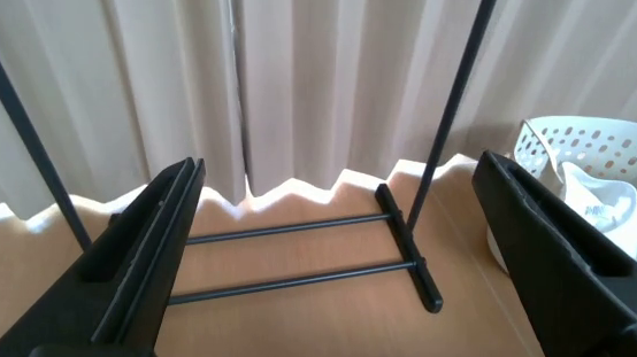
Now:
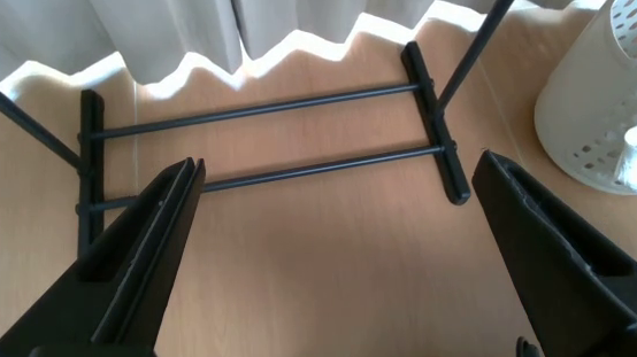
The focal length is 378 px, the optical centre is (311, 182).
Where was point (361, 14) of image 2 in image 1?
[344, 170]
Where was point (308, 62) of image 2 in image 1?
[301, 203]
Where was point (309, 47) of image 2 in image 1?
[302, 192]
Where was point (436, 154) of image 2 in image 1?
[410, 269]
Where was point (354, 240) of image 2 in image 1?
[342, 345]
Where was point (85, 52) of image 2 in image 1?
[121, 184]
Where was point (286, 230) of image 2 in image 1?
[280, 335]
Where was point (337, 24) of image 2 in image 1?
[325, 175]
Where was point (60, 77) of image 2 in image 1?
[93, 206]
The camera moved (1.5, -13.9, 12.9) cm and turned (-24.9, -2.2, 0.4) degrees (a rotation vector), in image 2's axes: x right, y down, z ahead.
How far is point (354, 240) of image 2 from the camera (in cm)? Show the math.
Same point in image 1: (342, 345)
Lens distortion: small
With the camera's turn undone = (342, 345) rotated by (24.9, 2.2, -0.4) degrees = (354, 172)
Disparity in y = 172 - 240 = -68 px
Pixels from centre = 172 - 182 = -10 px
Depth = (focal length * move down - pixels from centre * move ahead) / disparity = (378 * (-13.9) - (-10) * 12.9) / (-68) = (-5254.2 - (-129)) / (-68) = -5125.2 / (-68) = 75.4 cm
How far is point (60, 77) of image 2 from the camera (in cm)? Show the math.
Same point in image 1: (93, 206)
Lens distortion: small
With the camera's turn undone = (93, 206) rotated by (24.9, 2.2, -0.4) degrees = (97, 38)
Disparity in y = 38 - 77 = -39 px
Pixels from centre = 38 - 182 = -144 px
Depth = (focal length * move down - pixels from centre * move ahead) / disparity = (378 * (-13.9) - (-144) * 12.9) / (-39) = (-5254.2 - (-1857.6)) / (-39) = -3396.6 / (-39) = 87.1 cm
